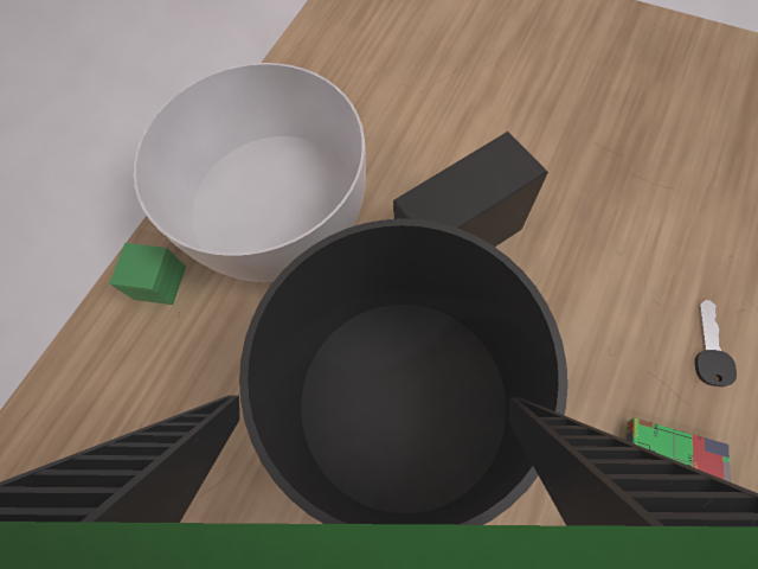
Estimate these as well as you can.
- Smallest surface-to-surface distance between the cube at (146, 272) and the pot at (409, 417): 93 millimetres
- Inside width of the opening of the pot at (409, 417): 114 millimetres
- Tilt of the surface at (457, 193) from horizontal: 0 degrees
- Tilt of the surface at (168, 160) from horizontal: 83 degrees
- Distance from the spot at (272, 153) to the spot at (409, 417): 200 millimetres
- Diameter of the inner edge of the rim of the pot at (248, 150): 126 millimetres
